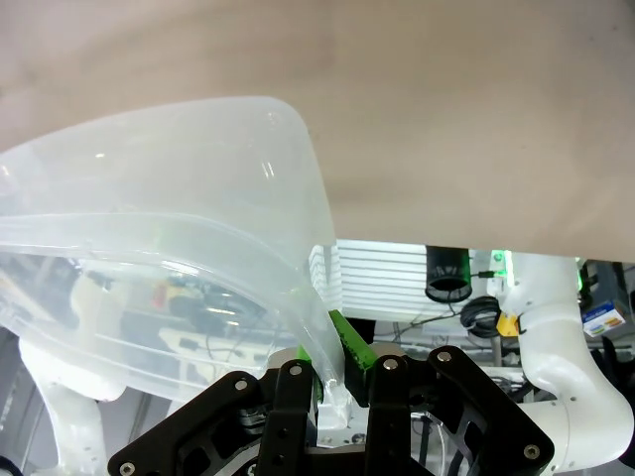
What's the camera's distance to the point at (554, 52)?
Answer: 20.8cm
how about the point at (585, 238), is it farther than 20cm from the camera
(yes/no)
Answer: yes
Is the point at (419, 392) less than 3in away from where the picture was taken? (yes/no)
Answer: no
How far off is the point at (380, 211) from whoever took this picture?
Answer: 39.0cm
